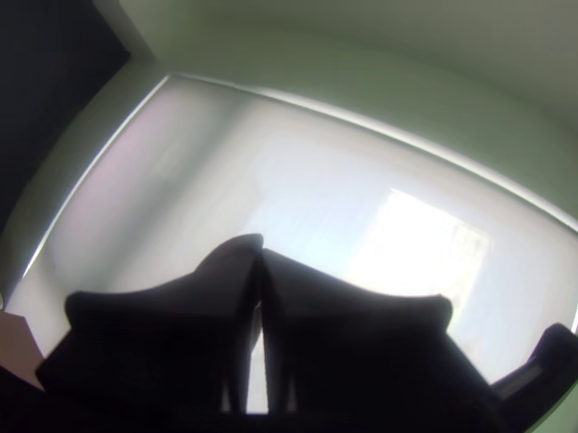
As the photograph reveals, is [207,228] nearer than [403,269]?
No

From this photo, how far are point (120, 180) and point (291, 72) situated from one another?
774 millimetres

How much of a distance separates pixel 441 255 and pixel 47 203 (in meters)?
1.584

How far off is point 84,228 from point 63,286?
25.0cm

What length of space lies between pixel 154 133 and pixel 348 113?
74.5cm

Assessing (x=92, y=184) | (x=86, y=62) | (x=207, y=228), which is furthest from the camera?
(x=86, y=62)

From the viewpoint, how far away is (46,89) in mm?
997

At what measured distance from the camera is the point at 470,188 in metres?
0.669

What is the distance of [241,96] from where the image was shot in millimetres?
960

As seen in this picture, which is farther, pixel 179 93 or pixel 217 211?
pixel 179 93

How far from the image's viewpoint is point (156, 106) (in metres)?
1.045

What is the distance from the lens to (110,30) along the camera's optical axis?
114.8cm

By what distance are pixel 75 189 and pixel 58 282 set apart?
1.419 feet

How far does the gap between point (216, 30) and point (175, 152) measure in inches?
28.70

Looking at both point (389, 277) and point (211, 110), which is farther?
point (211, 110)

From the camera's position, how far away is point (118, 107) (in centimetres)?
112.4

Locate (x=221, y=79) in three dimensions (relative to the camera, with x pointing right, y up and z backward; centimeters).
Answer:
(-27.0, 55.4, -99.8)

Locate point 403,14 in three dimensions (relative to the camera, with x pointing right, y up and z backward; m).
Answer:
(0.410, 0.657, -0.682)

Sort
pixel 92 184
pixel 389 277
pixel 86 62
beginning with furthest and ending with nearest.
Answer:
pixel 86 62
pixel 92 184
pixel 389 277

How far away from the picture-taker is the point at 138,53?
4.176 feet

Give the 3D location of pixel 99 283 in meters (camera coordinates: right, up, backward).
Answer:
(-0.616, -0.244, -0.738)

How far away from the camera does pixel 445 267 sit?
611 mm

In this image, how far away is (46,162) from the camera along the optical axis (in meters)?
1.109
